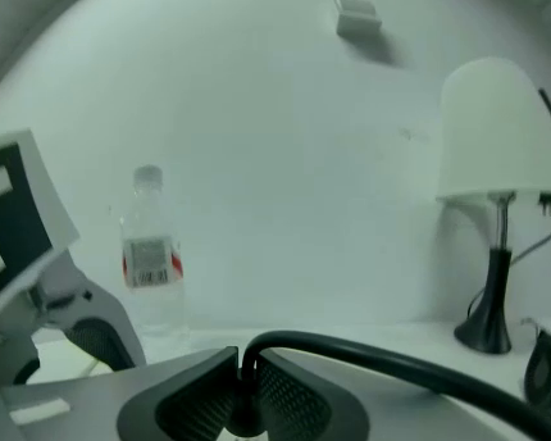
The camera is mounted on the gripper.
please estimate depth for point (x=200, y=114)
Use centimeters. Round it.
31 centimeters
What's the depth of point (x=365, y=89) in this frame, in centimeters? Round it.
31 centimeters
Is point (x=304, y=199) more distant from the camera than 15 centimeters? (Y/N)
Y
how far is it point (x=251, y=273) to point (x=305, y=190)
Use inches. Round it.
6 inches
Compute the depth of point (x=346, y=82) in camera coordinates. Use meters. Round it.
0.31 meters
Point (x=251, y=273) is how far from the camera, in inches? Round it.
12 inches
